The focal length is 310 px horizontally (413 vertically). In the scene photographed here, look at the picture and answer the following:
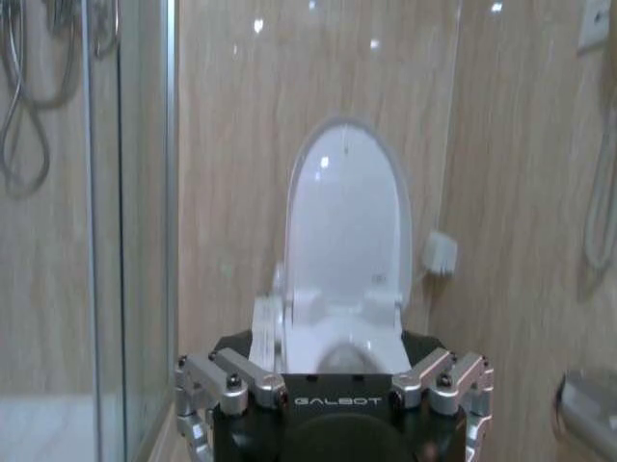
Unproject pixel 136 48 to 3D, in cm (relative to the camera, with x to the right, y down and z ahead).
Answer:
(-60.8, -48.3, 108.1)

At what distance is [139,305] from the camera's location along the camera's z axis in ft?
3.806

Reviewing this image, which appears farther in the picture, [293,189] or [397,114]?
[397,114]

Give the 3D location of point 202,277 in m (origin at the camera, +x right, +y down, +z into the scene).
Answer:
(-0.417, 0.124, 1.201)

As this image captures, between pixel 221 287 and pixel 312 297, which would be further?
pixel 221 287

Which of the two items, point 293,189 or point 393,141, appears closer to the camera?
point 293,189

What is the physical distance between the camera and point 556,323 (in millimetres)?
784

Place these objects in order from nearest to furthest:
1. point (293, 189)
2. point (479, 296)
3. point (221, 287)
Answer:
point (293, 189) < point (479, 296) < point (221, 287)

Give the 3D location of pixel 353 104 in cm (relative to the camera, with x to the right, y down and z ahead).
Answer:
(16.1, -38.1, 122.3)

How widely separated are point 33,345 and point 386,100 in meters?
1.479

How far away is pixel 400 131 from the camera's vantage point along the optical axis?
126.5 centimetres

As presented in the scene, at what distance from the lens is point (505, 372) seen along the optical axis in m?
0.932

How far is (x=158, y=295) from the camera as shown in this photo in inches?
46.22

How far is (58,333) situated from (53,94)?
631mm

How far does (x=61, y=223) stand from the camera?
109.6 cm

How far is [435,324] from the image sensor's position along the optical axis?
1.311 metres

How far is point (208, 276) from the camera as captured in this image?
1.204 metres

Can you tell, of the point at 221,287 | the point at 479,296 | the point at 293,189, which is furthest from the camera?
the point at 221,287

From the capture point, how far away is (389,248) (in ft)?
3.294

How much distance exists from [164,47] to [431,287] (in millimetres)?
1229

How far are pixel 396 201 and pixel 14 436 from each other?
1.386 m

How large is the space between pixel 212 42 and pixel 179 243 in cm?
56.1

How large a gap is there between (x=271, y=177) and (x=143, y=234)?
494mm
